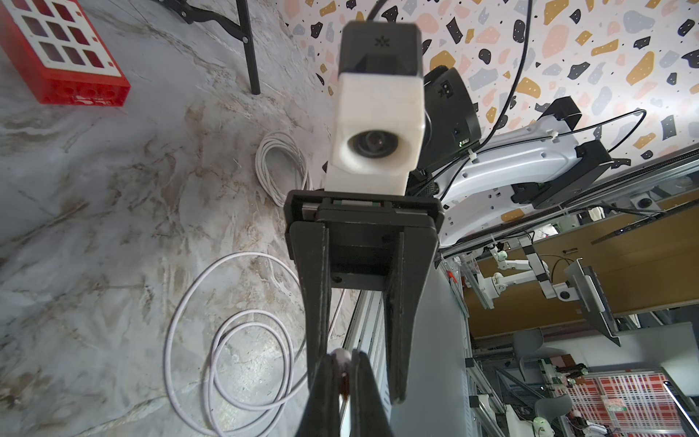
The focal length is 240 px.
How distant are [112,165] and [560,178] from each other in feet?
1.658

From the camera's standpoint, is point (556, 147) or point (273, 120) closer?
point (556, 147)

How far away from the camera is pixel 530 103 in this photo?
0.721 meters

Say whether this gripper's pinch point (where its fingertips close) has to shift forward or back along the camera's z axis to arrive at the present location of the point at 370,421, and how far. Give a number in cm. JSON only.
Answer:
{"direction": "back", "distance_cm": 3.4}

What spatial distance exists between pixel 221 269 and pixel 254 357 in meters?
0.101

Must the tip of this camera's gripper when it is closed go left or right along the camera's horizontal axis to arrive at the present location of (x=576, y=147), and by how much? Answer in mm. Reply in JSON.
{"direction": "right", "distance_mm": 269}

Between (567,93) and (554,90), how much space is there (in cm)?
3.5

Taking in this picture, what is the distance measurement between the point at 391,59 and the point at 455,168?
21.4 centimetres

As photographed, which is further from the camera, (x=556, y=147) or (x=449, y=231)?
(x=449, y=231)

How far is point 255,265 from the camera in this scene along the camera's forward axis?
326mm

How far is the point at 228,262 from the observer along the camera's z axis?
30.0 centimetres

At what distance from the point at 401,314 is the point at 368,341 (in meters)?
0.367

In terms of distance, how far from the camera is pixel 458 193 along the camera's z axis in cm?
28.4

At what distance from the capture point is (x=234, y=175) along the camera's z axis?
0.355 metres

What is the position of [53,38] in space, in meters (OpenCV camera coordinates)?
(-0.257, -0.157, 0.216)

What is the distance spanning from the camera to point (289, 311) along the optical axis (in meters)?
0.342

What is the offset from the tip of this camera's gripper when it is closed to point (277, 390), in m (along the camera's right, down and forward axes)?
(-0.080, 0.129, 0.192)

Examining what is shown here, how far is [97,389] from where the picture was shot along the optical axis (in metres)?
0.181

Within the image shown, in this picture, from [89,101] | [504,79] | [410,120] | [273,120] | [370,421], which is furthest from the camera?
[504,79]

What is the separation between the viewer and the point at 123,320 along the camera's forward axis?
207 millimetres

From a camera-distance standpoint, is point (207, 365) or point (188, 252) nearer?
point (207, 365)

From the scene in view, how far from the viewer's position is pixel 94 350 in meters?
0.187

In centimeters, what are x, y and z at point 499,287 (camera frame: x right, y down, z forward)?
(89.3, 32.4, 141.6)

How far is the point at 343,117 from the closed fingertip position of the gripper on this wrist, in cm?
8.6

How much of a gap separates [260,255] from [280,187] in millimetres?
130

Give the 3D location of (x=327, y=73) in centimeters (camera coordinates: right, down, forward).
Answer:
(-5.9, -46.5, 79.1)

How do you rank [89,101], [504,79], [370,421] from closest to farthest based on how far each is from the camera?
[370,421] < [89,101] < [504,79]
